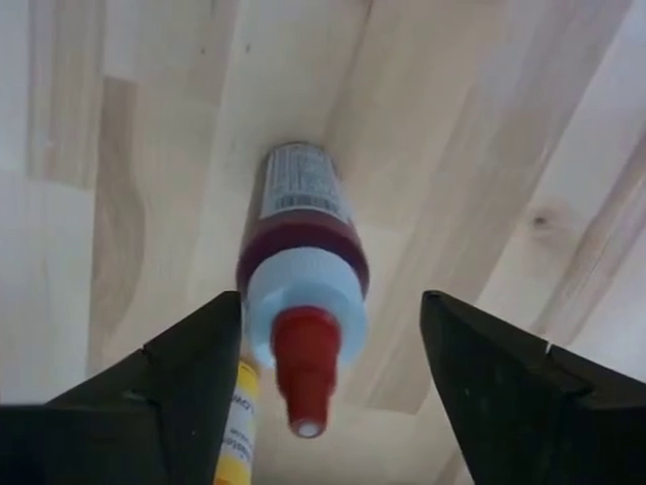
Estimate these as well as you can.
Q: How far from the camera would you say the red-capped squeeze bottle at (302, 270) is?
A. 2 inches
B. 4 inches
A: B. 4 inches
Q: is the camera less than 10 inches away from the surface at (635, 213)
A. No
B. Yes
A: B. Yes
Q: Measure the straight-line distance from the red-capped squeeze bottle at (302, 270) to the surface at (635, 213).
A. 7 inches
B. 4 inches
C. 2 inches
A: A. 7 inches
